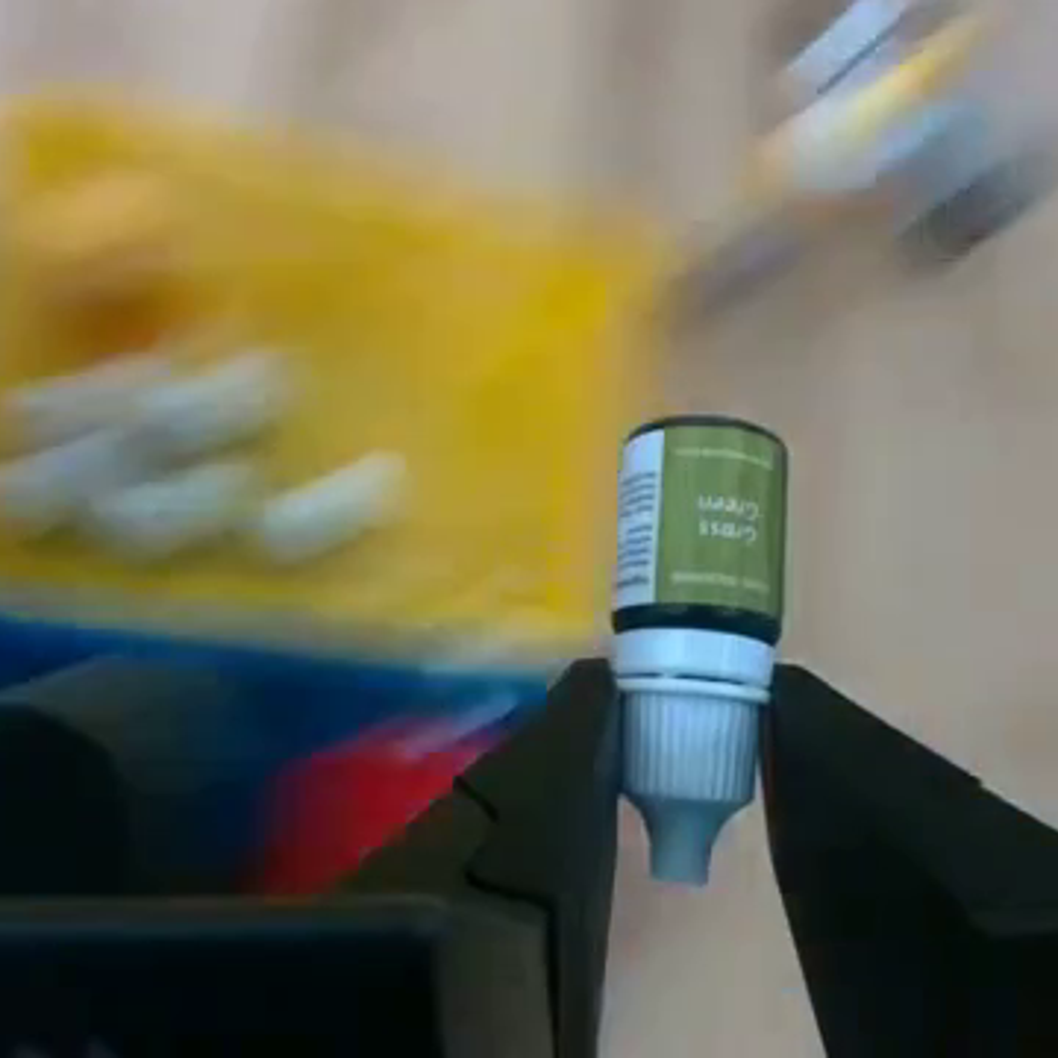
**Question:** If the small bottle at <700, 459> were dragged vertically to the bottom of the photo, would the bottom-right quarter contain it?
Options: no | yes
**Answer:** yes

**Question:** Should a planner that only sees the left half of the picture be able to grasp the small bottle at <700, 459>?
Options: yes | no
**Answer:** no

